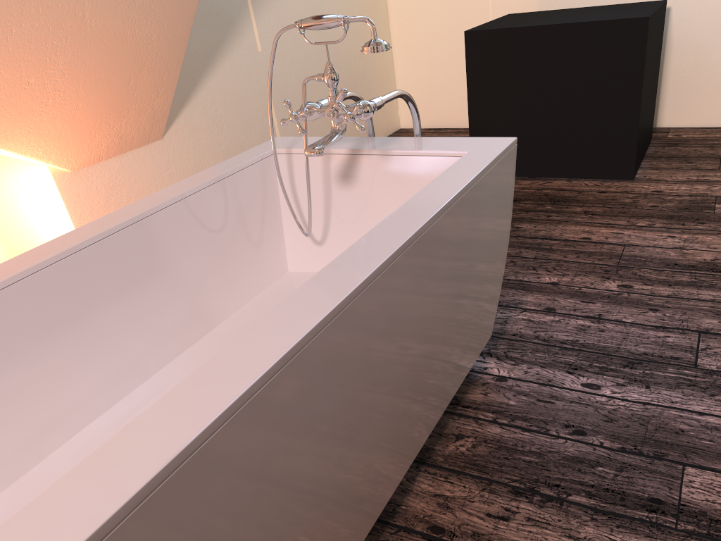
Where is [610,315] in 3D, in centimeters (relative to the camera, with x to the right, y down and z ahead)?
(83, 7, 208)

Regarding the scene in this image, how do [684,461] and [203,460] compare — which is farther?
[684,461]

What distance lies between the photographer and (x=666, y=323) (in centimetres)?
200

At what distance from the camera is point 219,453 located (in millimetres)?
758

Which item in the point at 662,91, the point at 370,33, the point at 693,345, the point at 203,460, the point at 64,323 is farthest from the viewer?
the point at 370,33

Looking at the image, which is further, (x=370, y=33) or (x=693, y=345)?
(x=370, y=33)

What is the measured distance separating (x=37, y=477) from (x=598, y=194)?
2.74m

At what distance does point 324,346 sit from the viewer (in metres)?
0.94

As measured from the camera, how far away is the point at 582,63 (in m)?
3.05

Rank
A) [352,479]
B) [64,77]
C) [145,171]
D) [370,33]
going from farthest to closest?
[370,33] > [145,171] > [64,77] > [352,479]

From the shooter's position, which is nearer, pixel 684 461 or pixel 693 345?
pixel 684 461

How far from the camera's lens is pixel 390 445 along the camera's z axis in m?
1.27

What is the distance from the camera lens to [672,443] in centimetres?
154

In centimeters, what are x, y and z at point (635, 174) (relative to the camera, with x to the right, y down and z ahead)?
(143, -63, 325)

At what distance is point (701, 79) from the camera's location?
12.5 ft

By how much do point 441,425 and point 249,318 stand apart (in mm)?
604

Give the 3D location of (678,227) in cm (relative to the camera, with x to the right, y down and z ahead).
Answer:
(134, -28, 263)

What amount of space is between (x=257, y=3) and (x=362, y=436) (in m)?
2.83

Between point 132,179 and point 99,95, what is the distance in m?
0.49

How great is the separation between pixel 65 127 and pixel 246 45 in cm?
132

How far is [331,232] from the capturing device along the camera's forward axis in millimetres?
1915

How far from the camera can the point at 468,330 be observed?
1616mm

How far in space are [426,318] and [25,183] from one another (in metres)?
1.91
